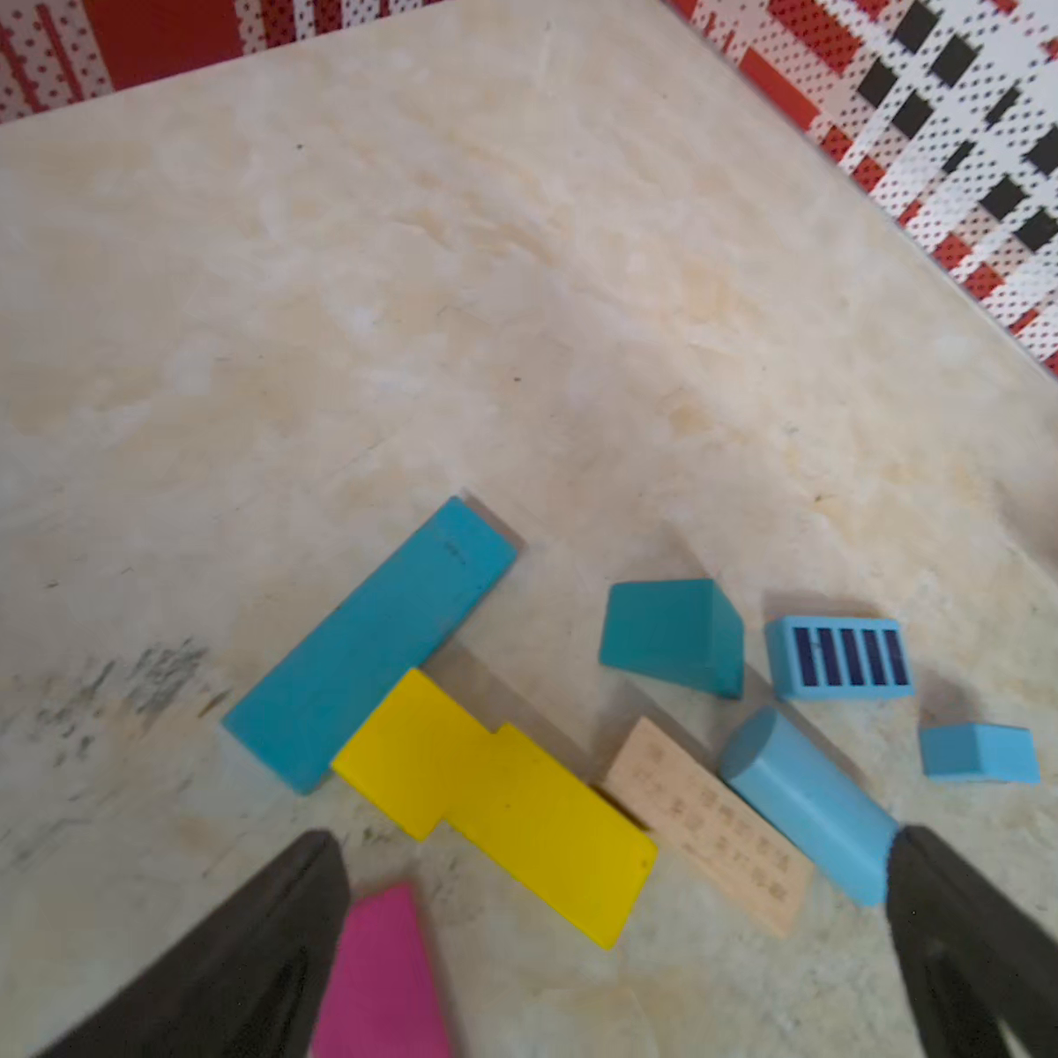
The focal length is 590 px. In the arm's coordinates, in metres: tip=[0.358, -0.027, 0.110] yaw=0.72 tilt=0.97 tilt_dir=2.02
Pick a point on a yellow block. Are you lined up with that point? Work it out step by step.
Yellow block: pixel (412, 755)
Where the gripper would land if it went straight down: (504, 846)
Gap right in the image ≈ -0.028 m
Gap up in the image ≈ 0.021 m
Image right, in the arm's axes = (cos(yaw), sin(yaw)) = (cos(0.72), sin(0.72)) = (0.752, 0.659)
Image up, in the arm's axes = (-sin(yaw), cos(yaw)) = (-0.659, 0.752)
Move = gap right × image right + gap up × image up = -0.028 × (0.752, 0.659) + 0.021 × (-0.659, 0.752) = (-0.035, -0.003) m
New position = tip + move = (0.358, -0.027) + (-0.035, -0.003) = (0.323, -0.030) m
Distance to move = √((-0.035)² + (-0.003)²) = 0.035 m
Lined up (within 0.02 m)? 0.035 ≥ 0.02, so no
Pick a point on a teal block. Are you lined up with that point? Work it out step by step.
Teal block: pixel (670, 626)
Where the gripper would land if it went straight down: (504, 846)
Gap right in the image ≈ 0.051 m
Gap up in the image ≈ 0.063 m
Image right, in the arm's axes = (cos(yaw), sin(yaw)) = (cos(0.72), sin(0.72)) = (0.752, 0.659)
Image up, in the arm's axes = (-sin(yaw), cos(yaw)) = (-0.659, 0.752)
Move = gap right × image right + gap up × image up = 0.051 × (0.752, 0.659) + 0.063 × (-0.659, 0.752) = (-0.003, 0.081) m
New position = tip + move = (0.358, -0.027) + (-0.003, 0.081) = (0.355, 0.054) m
Distance to move = √((-0.003)² + 0.081²) = 0.081 m
Lined up (within 0.02 m)? 0.081 ≥ 0.02, so no
